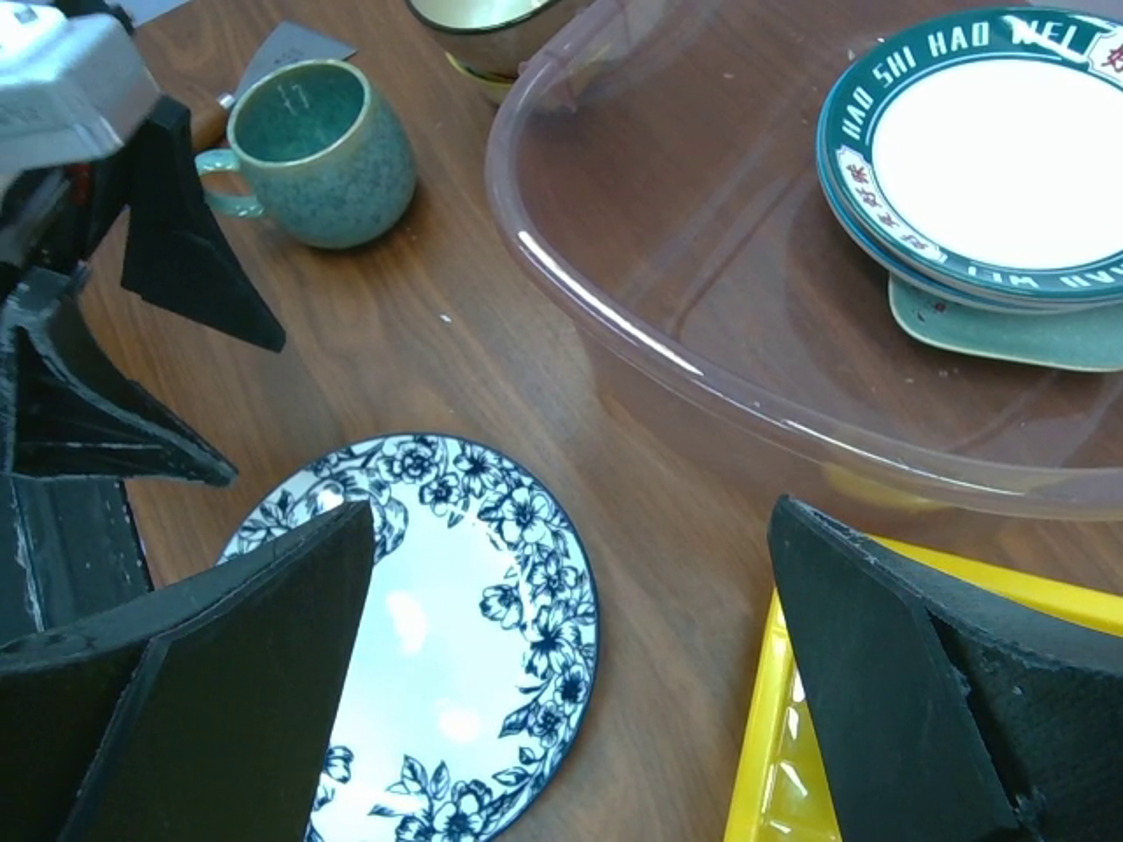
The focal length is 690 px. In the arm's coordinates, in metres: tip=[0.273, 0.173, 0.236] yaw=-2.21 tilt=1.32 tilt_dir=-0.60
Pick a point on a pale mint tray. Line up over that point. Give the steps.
Pale mint tray: pixel (1001, 330)
Where the gripper would land: (630, 655)
Offset right in the picture: about 0.197 m
Offset up in the picture: about 0.149 m
Picture right, in the arm's axes = (cos(yaw), sin(yaw)) = (cos(-2.21), sin(-2.21)) = (-0.597, -0.803)
Picture up, in the arm's axes = (-sin(yaw), cos(yaw)) = (0.803, -0.597)
Move = offset right * picture right + offset up * picture up = 0.197 * (-0.597, -0.803) + 0.149 * (0.803, -0.597) = (0.002, -0.247) m
New position = tip + move = (0.273, 0.173) + (0.002, -0.247) = (0.275, -0.074) m
Distance to move = sqrt(0.002^2 + (-0.247)^2) = 0.247 m
Lined up before the move (within 0.02 m)? 0.247 >= 0.02, so no
